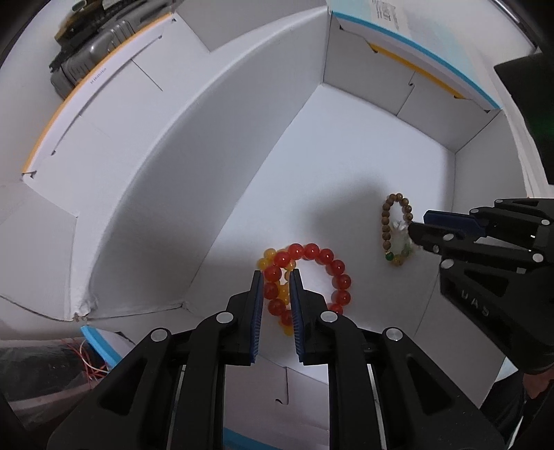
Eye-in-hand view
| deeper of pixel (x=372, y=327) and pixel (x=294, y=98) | pixel (x=294, y=98) |
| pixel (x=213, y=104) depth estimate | 102 mm |
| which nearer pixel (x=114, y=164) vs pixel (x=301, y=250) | pixel (x=301, y=250) |
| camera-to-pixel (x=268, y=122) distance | 175 mm |
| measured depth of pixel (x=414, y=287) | 174 mm |
